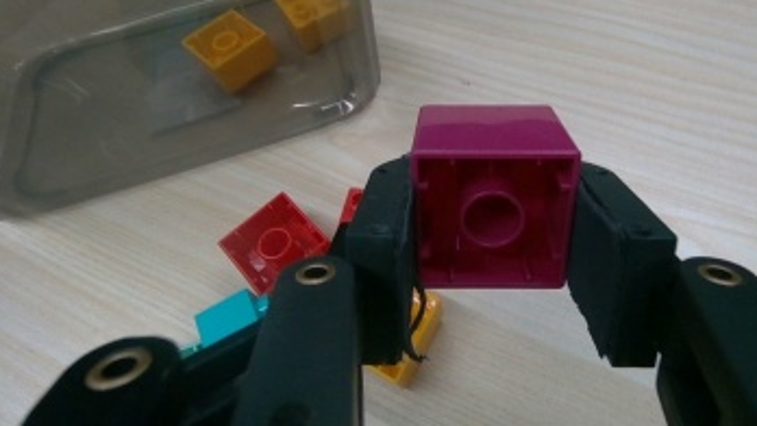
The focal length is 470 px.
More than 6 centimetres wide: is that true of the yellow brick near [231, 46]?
No.
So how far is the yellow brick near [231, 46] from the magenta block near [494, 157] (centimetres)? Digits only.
20.7
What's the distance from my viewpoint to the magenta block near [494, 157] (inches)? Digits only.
3.4
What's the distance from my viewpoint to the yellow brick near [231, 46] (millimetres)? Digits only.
245
